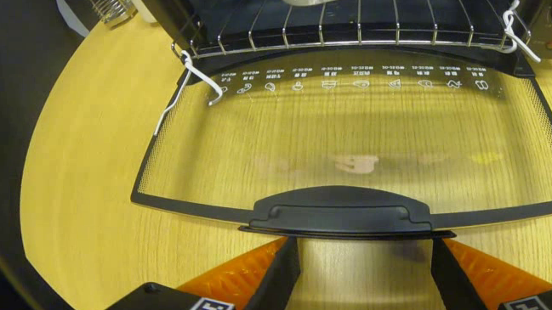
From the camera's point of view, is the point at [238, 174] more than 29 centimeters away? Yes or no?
no
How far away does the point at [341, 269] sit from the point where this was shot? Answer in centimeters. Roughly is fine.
The range from the camera to the point at [341, 269] is 14 centimeters.
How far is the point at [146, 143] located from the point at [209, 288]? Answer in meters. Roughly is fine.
The 3D distance between the point at [146, 143] and the point at [209, 288] comes to 0.18 meters.
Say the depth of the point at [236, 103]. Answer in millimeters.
The distance between the lens and the point at [236, 103] is 218 millimeters.
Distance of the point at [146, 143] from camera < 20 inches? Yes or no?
yes
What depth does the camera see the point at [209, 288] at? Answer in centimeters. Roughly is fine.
The point at [209, 288] lies at roughly 10 centimeters from the camera.
